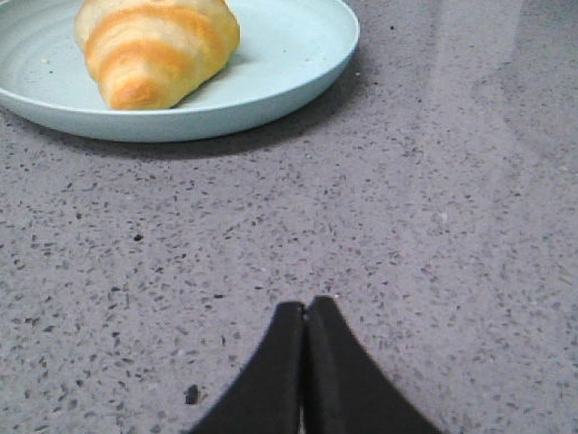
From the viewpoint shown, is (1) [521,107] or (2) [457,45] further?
(2) [457,45]

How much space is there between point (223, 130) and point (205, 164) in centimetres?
1.7

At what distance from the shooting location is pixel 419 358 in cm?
16.1

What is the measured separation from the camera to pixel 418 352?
0.532 feet

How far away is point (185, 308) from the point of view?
6.91 inches

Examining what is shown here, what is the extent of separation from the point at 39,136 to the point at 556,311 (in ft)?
0.744

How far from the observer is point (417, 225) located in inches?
8.06

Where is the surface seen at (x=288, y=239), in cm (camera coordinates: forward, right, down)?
(19.9, 0.0, 0.8)

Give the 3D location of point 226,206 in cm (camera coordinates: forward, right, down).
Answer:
(21.6, -2.5, -0.4)

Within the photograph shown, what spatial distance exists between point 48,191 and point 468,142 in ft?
0.602

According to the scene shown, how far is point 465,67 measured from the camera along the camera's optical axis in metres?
0.313

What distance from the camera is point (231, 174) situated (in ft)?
0.765

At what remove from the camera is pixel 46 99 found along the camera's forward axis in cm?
27.3

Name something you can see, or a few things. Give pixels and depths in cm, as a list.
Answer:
- pale green plate (285, 70): 30.1 cm
- bread (155, 36): 25.5 cm

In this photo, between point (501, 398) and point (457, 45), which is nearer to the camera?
point (501, 398)

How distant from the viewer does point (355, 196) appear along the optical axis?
219 mm

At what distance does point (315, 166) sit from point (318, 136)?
0.024m

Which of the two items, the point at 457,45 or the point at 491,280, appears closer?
the point at 491,280
